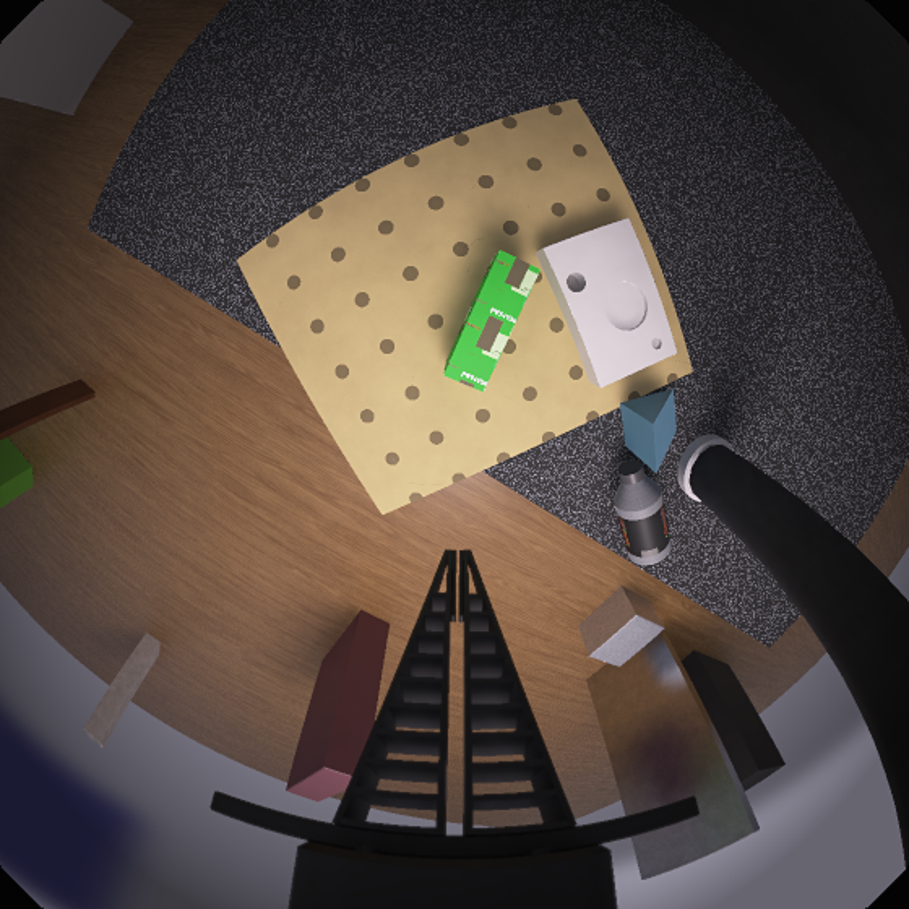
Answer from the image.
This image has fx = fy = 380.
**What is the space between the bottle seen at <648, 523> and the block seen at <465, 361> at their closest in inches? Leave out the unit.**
7

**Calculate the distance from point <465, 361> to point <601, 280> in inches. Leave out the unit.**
6

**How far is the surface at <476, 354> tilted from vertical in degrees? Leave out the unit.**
90

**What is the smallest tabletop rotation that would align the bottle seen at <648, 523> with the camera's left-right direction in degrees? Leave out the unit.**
64

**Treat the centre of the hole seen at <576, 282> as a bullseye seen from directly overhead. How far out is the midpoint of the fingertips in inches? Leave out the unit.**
7

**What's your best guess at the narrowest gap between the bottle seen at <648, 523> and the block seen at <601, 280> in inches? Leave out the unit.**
4

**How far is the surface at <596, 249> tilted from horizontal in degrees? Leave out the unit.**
0

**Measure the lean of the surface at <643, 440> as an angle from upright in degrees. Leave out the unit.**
0

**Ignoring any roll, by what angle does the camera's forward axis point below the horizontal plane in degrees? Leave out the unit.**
68

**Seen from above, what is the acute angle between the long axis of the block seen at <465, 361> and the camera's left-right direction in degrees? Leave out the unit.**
67

